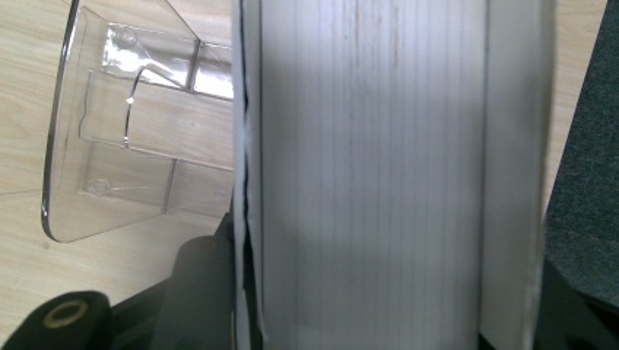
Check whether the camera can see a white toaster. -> no
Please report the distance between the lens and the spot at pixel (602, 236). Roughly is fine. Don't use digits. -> ninety-two centimetres
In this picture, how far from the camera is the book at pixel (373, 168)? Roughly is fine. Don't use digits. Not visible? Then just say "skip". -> seven centimetres
